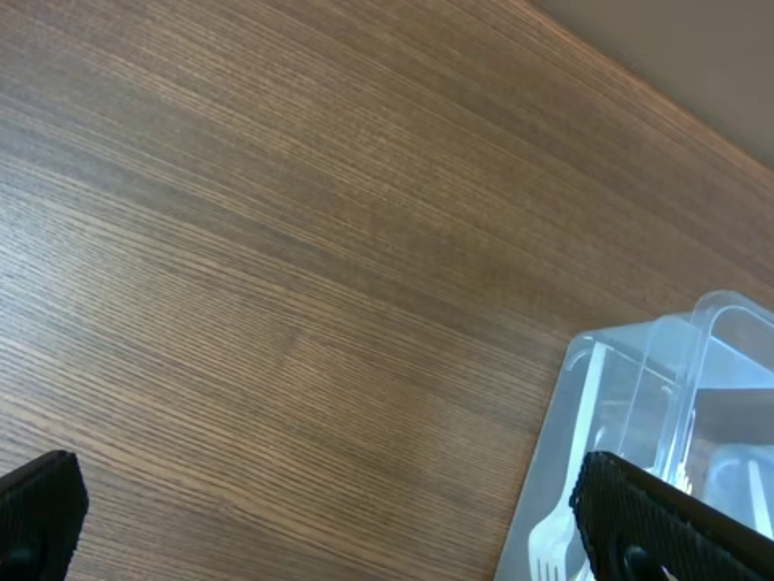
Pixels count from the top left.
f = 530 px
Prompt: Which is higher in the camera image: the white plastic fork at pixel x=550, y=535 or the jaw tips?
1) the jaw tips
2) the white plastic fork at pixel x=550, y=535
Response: 1) the jaw tips

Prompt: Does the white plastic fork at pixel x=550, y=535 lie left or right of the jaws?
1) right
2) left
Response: 1) right

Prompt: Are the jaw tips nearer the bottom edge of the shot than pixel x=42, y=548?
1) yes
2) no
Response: 2) no

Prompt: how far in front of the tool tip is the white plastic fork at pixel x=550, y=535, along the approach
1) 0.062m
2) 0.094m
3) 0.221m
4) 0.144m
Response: 4) 0.144m

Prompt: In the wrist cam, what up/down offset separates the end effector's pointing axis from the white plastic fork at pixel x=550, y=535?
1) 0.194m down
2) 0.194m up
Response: 1) 0.194m down

